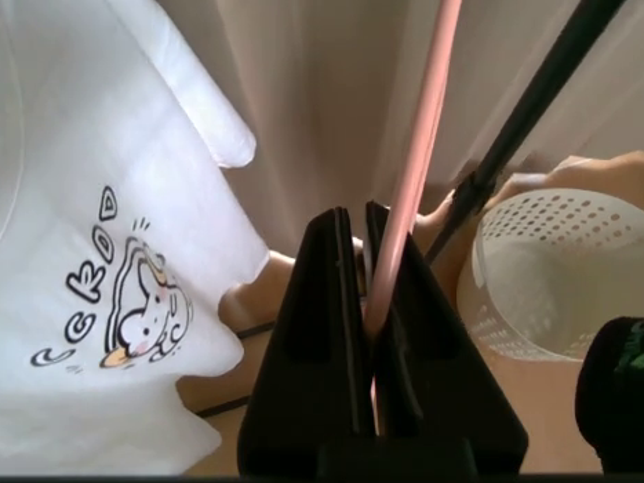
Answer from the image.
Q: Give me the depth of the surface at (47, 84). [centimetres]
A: I'd estimate 29.0 cm.
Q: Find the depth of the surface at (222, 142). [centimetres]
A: Close to 52.7 cm.
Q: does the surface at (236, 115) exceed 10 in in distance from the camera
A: Yes
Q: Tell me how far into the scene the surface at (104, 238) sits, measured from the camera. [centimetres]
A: The depth is 38.4 cm.
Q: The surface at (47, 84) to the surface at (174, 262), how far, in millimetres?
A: approx 330 mm
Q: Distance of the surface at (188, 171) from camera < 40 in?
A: Yes
